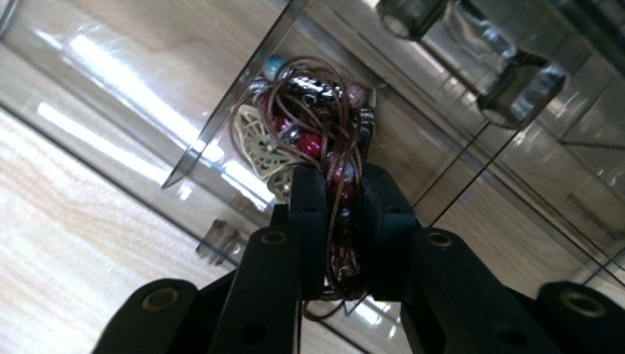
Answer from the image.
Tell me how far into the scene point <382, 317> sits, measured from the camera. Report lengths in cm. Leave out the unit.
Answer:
12.9
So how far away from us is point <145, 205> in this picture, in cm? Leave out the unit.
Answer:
11.7
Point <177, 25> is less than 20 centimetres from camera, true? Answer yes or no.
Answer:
yes
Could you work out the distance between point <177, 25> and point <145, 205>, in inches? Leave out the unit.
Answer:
2.5
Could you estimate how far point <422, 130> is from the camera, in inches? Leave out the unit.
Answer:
4.4
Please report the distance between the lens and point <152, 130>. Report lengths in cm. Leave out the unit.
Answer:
11.1
